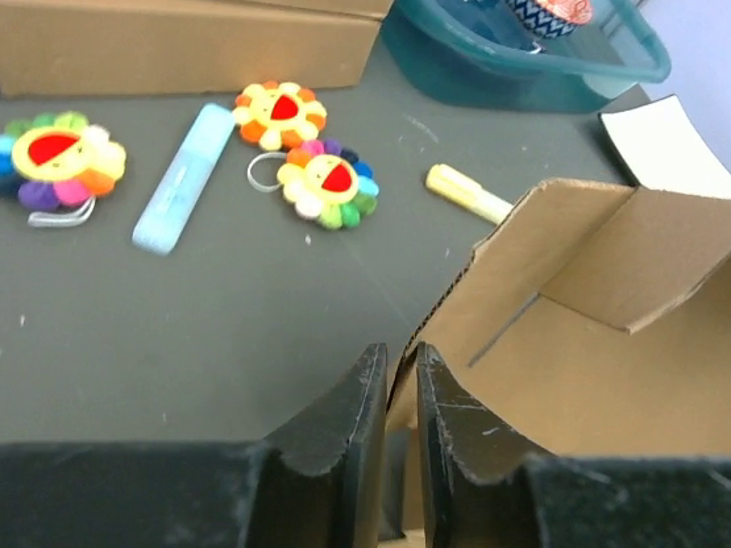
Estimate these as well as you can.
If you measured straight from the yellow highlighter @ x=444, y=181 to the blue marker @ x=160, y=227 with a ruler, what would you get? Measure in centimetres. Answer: 22.3 cm.
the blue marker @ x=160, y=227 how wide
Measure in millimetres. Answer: 23 mm.
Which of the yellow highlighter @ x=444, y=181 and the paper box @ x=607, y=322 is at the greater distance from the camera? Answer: The yellow highlighter.
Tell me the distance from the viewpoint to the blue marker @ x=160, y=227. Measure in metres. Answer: 0.298 m.
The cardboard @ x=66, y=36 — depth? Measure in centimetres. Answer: 29.5 cm.
